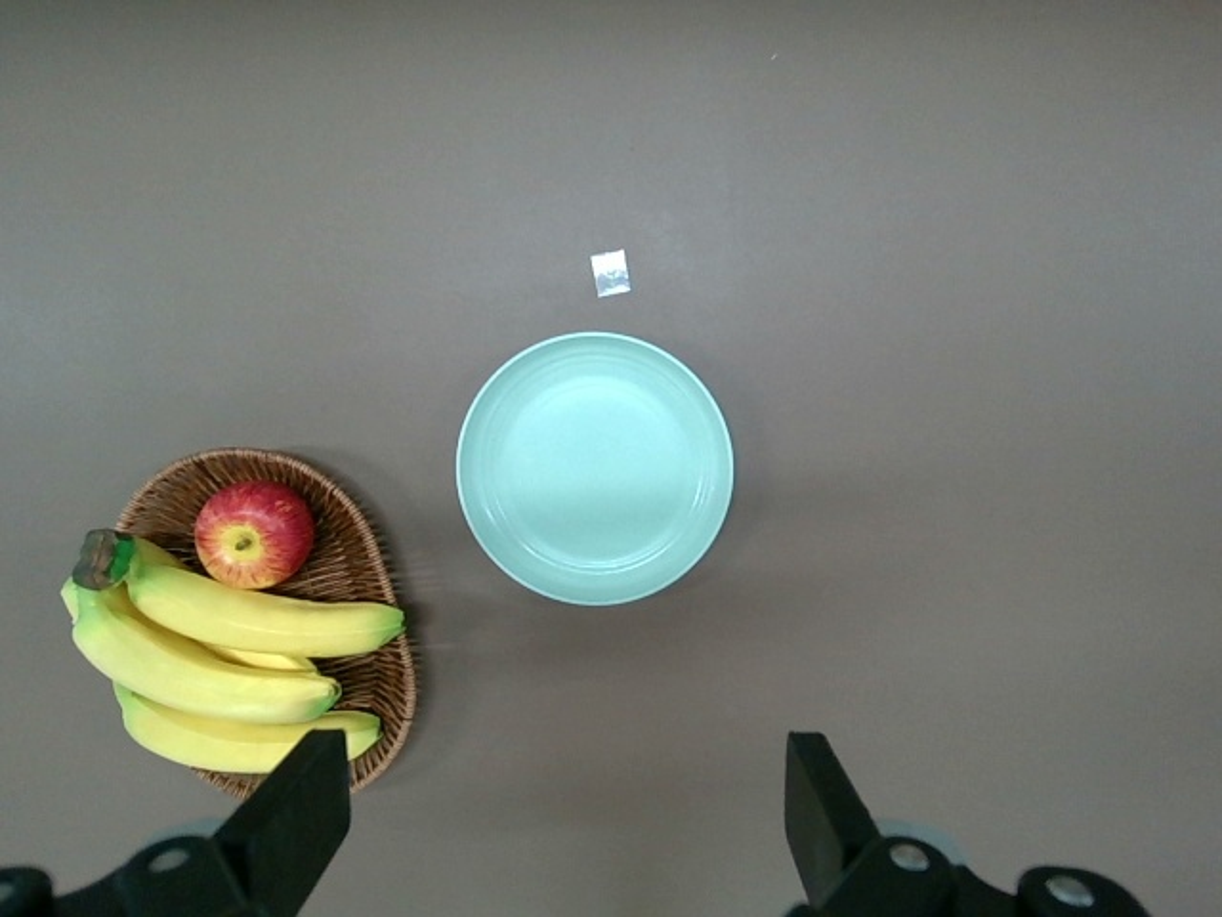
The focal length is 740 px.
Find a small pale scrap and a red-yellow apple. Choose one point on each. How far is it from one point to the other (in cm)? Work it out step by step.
Small pale scrap: at (611, 274), depth ~ 53.3 cm
Red-yellow apple: at (256, 533), depth ~ 49.7 cm
Difference across the image ~ 30.2 cm
Depth difference = 53.3 - 49.7 = 3.6 cm
Straight-line distance = sqrt(difference across the image**2 + depth difference**2) = sqrt(30.2**2 + 3.6**2) = 30.4 cm
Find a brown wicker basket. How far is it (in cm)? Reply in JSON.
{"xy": [365, 554], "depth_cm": 54.5}
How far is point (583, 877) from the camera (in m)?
0.61
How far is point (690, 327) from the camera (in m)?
0.54
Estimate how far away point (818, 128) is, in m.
0.51
